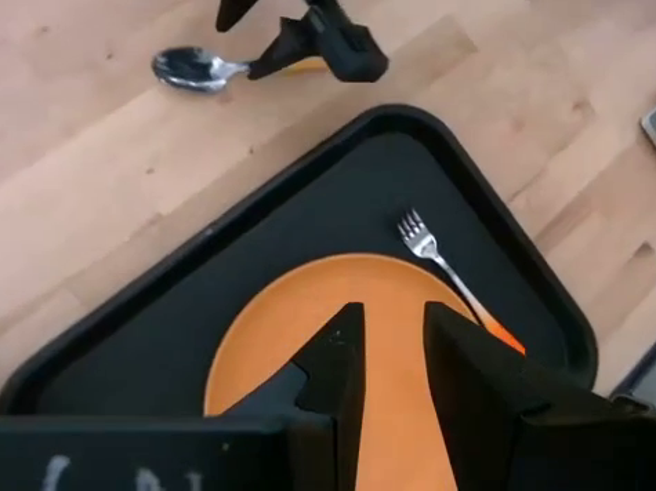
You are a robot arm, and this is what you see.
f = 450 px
The gripper should line up with the fork at <420, 240>; which way should it move sideways?

Right

can you tell me if the plate at <373, 279> is down or up from the tray at <124, 364> in the picture?

Up

To get to the fork at <420, 240> in this view, which way must the tray at <124, 364> slide, left or right?

Right

Toward the tray at <124, 364>, does the fork at <420, 240> need to move up or down in the image?

Down

